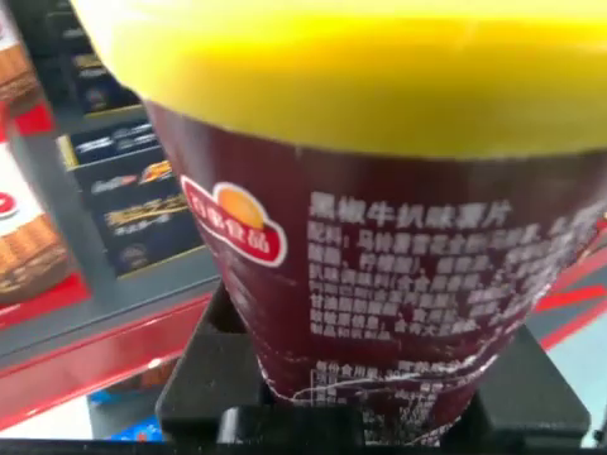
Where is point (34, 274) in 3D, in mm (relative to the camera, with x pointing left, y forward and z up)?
(176, 277, -31)

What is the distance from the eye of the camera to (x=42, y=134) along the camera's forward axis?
1.388 feet

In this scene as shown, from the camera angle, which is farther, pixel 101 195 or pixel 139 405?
pixel 139 405

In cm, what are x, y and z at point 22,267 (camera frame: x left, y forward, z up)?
(17.8, 26.8, -2.5)

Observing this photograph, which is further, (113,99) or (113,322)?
(113,99)

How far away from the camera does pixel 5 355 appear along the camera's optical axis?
0.913 ft

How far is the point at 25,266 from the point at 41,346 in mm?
58

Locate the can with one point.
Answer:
[416, 278]

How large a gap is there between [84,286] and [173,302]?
64 mm

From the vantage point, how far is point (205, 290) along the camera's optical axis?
0.333 m

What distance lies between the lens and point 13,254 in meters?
0.259

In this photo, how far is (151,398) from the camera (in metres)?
0.620

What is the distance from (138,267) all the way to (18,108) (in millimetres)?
213

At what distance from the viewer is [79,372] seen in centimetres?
30.0

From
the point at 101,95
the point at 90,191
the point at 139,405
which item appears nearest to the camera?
the point at 90,191

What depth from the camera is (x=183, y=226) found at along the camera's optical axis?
0.328m

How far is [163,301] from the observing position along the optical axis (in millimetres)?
319

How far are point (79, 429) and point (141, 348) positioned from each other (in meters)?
0.367
